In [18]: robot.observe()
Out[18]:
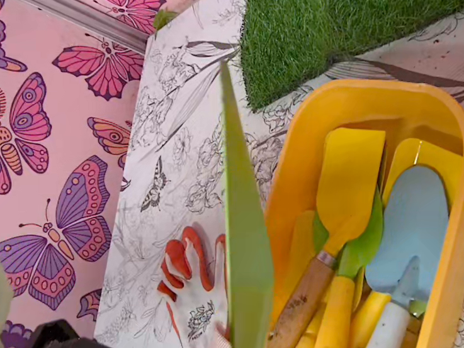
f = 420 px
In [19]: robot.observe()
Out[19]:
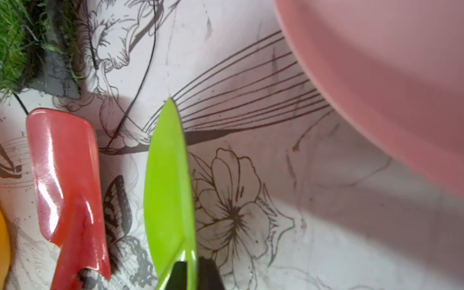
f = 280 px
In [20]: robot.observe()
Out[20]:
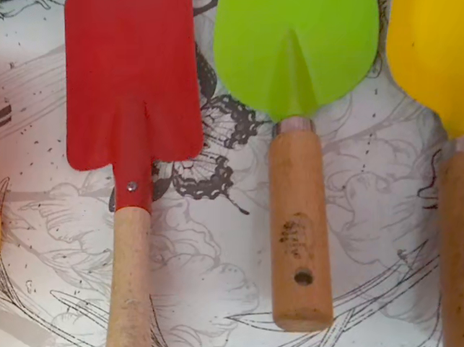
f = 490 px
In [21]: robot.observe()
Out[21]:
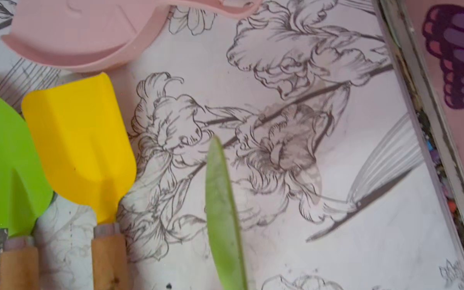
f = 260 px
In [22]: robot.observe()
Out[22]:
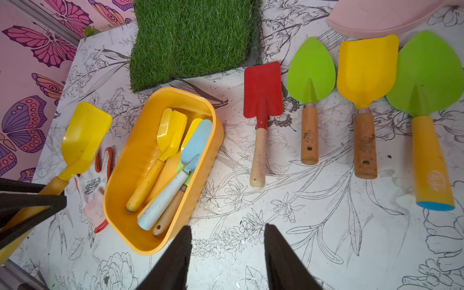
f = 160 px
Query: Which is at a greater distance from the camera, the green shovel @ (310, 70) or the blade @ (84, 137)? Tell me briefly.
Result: The green shovel is deeper.
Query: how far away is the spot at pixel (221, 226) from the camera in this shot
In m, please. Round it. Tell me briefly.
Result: It's about 0.27m away.
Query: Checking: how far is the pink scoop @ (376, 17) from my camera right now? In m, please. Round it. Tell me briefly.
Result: About 0.25m.
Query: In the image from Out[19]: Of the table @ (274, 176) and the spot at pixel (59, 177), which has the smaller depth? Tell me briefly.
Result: The table @ (274, 176) is closer.
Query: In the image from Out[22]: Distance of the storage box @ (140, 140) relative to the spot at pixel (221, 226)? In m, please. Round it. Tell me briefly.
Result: Estimated: 0.21m.
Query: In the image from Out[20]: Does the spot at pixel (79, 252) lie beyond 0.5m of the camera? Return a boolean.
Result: false
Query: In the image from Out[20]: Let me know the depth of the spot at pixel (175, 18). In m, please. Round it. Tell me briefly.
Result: It's roughly 0.26m from the lens.
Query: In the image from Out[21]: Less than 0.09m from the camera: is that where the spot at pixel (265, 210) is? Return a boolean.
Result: false
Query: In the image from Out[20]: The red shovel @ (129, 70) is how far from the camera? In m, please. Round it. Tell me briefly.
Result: Around 0.25m.
